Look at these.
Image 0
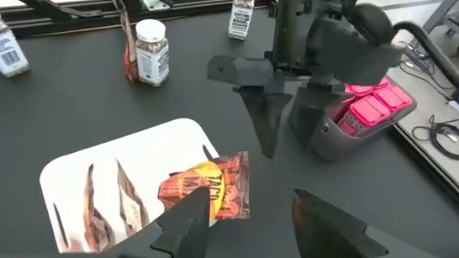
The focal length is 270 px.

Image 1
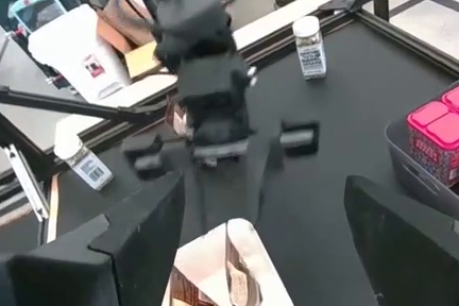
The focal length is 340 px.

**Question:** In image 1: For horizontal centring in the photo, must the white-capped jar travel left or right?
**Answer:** left

